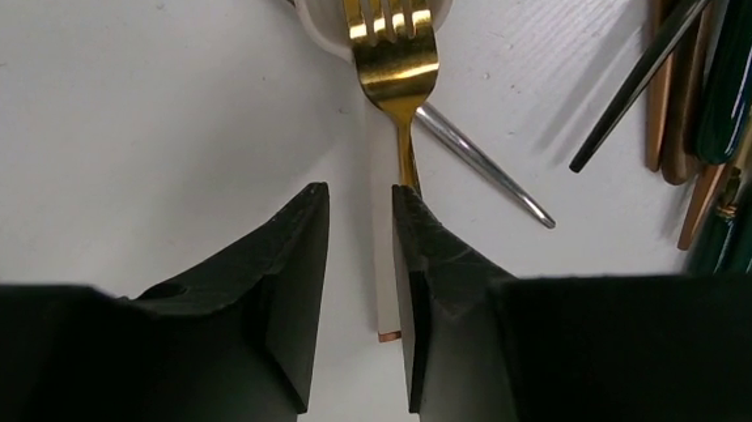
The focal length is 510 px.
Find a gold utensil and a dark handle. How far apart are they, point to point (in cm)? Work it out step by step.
Gold utensil: pixel (391, 34), depth ≈ 14.2 cm
Dark handle: pixel (736, 60), depth ≈ 16.8 cm
Difference in the image plane ≈ 11.5 cm
Depth difference = 16.8 - 14.2 = 2.6 cm
Straight-line distance = √(difference in the image plane² + depth difference²) = √(11.5² + 2.6²) = 11.8 cm
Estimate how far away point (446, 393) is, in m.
0.062
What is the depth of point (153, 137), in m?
0.177
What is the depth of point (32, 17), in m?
0.158
